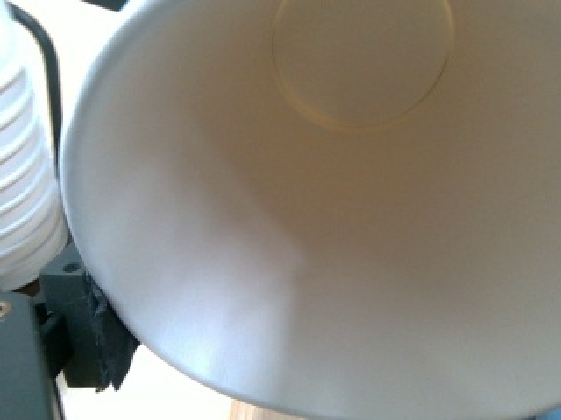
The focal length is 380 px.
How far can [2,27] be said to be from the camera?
136 mm

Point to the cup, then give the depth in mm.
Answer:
(349, 219), 113 mm

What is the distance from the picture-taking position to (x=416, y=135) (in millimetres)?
111

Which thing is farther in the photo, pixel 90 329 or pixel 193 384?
pixel 193 384

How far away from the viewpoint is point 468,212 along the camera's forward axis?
0.095 metres

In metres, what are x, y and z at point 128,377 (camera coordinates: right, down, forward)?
(-0.078, 0.087, 0.196)

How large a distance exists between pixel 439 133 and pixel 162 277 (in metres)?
0.081

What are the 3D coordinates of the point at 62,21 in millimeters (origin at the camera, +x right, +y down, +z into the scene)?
(-240, -208, 417)

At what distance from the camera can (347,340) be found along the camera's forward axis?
95 millimetres

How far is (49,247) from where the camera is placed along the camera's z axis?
20.5 cm

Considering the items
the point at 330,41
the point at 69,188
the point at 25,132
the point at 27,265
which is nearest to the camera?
the point at 69,188

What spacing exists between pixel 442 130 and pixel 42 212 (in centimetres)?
18.6

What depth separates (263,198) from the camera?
108 millimetres

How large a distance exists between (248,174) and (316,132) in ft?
0.096

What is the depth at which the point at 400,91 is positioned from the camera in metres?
0.109

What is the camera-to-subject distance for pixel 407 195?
10.8 centimetres

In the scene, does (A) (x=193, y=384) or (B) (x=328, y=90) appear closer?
(B) (x=328, y=90)
